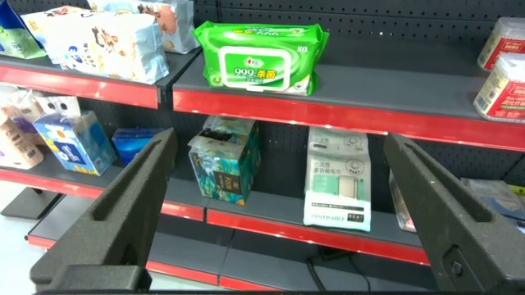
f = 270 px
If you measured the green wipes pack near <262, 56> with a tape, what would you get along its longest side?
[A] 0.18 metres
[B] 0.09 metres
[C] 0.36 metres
A
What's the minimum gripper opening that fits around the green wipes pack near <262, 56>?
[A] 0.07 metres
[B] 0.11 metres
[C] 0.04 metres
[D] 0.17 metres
B
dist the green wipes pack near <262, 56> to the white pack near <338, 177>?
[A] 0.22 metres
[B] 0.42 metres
B
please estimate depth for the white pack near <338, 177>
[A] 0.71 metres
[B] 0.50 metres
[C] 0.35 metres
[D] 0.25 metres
A
